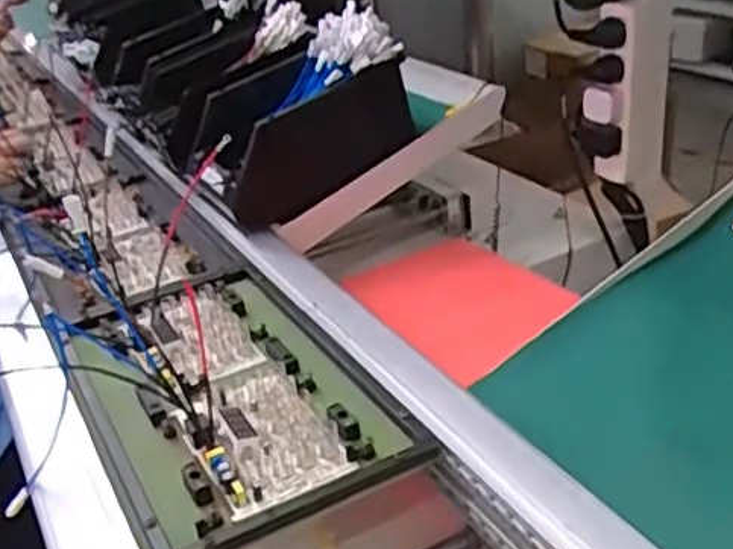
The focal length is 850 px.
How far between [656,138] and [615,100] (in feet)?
0.307

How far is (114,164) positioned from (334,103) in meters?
0.303

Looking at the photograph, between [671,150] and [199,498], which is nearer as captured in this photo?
[199,498]

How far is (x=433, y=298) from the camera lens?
3.030ft

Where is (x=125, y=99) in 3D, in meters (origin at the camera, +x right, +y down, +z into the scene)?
(-0.344, -0.250, 1.203)

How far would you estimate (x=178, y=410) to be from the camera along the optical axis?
635 millimetres

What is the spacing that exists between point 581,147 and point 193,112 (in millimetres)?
482

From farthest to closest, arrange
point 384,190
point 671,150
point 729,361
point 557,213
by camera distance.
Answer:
1. point 671,150
2. point 557,213
3. point 384,190
4. point 729,361

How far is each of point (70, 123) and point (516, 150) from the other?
3.187ft

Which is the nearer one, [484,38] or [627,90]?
[627,90]

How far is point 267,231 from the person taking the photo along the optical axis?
0.920m

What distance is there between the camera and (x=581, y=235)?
1077mm

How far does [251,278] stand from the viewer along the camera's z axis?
812mm

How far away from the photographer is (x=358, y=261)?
1.080 meters

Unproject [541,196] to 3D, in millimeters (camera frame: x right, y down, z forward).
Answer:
(225, -101, 1092)

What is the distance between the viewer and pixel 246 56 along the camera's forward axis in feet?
3.685

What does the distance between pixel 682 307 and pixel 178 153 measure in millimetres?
644

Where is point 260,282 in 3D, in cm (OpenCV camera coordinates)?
(-10.2, 0.8, 81.2)

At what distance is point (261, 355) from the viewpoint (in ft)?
2.311

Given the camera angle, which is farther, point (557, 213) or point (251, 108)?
point (557, 213)

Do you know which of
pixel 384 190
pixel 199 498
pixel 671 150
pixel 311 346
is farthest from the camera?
pixel 671 150

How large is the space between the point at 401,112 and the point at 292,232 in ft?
0.606

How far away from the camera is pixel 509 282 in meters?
0.915
